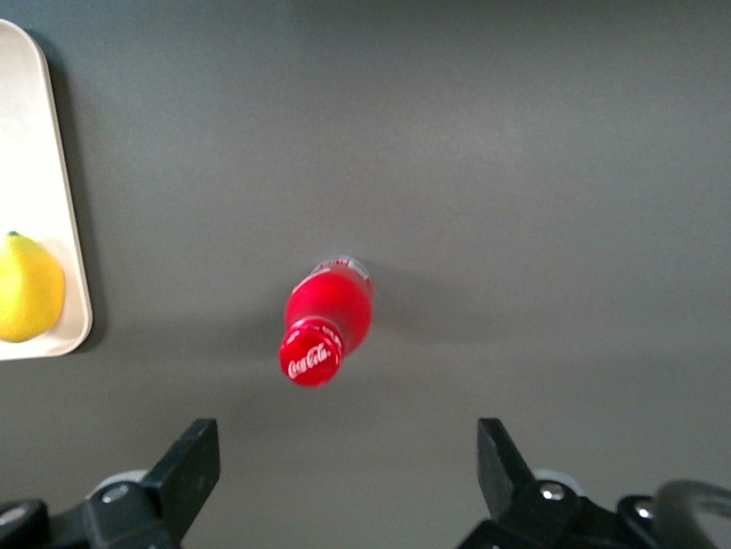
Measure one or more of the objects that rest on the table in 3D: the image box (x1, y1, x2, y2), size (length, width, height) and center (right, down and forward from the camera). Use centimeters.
1. red Coca-Cola bottle: [280, 256, 372, 387], [4.2, 4.1, 17.2], [-1.7, 1.4, 27.1] cm

